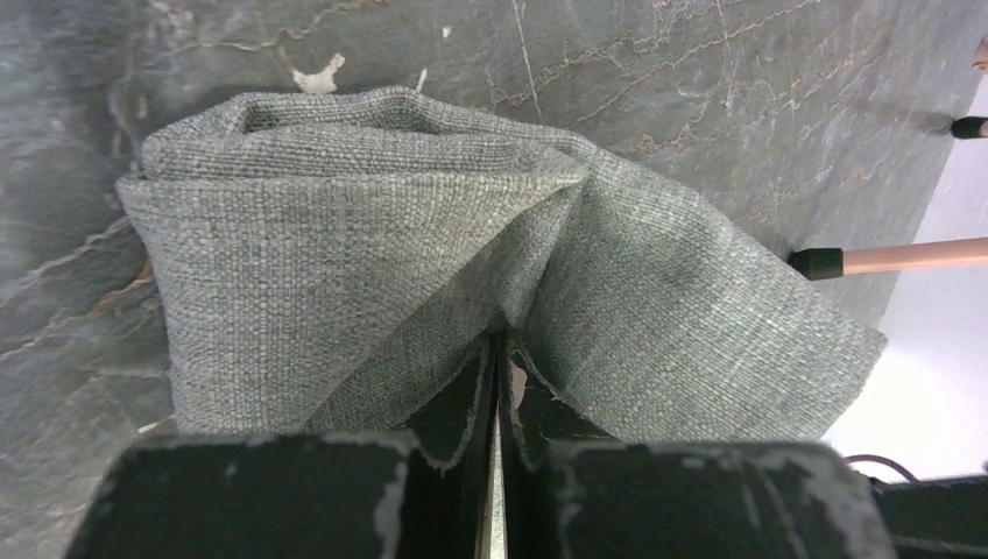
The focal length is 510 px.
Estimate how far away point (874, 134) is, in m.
0.32
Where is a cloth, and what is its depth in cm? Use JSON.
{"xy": [386, 257], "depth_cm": 9.0}
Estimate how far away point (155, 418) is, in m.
0.10
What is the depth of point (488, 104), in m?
0.13
